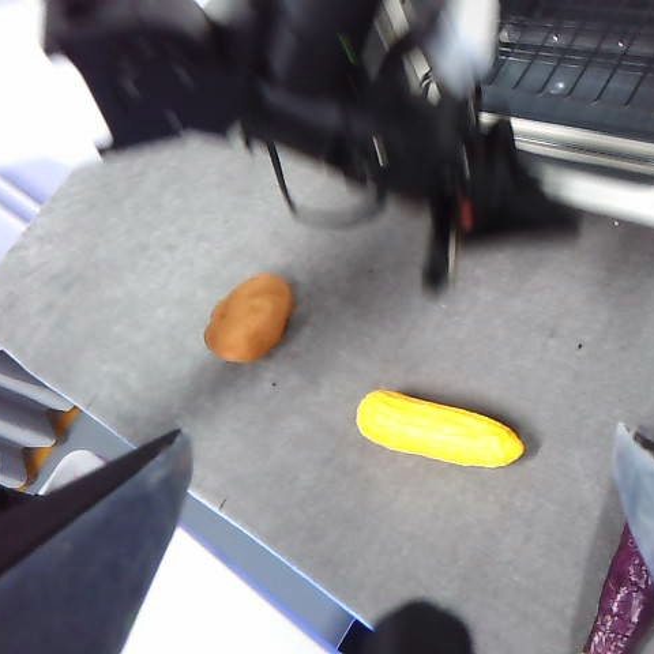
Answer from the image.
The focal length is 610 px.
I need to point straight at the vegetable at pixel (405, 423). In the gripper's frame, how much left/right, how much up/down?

It's 0.4cm to the left and 16.5cm down in the gripper's frame.

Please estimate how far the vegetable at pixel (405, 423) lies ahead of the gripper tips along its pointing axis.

29.0cm ahead.

